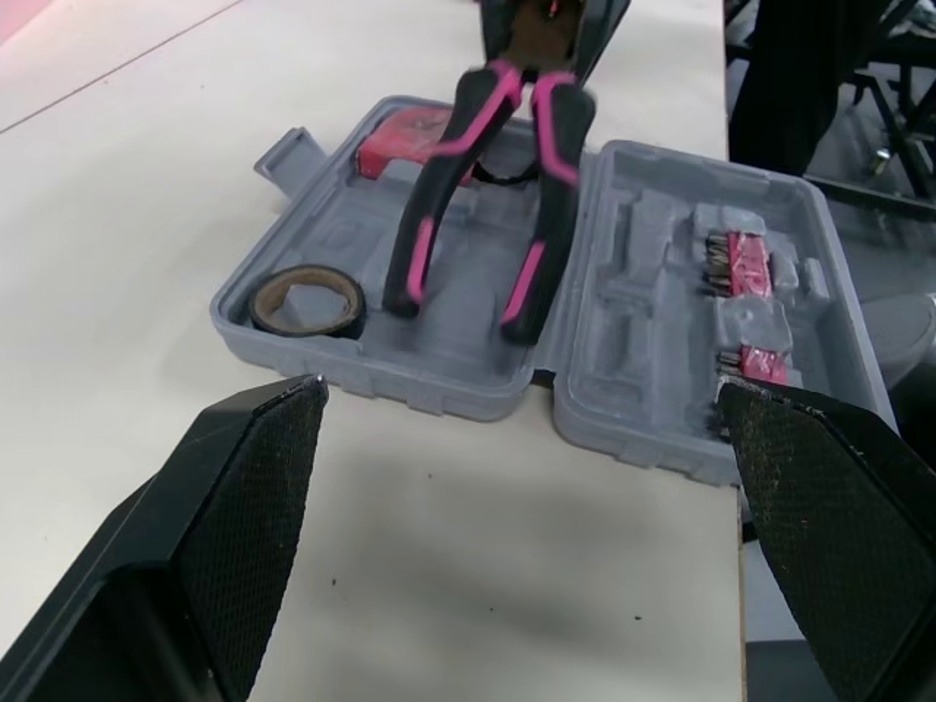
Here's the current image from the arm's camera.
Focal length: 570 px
[request] Is the tape roll at x=268, y=299 less than 100 mm wide from edge to edge?
(A) Yes (B) No
[reply] (A) Yes
[request] As the image shows it, is the tape roll at x=268, y=299 left or right of the tool case at x=635, y=335?
(A) left (B) right
[reply] (A) left
[request] To bring the tape roll at x=268, y=299 to the pink-and-black pliers at x=489, y=94, should the robot move it toward the left or the right side of the image?
(A) left (B) right
[reply] (B) right
[request] As seen in the frame, should the pink-and-black pliers at x=489, y=94 be carried up or down to reach the tape roll at x=268, y=299?
(A) up (B) down
[reply] (B) down
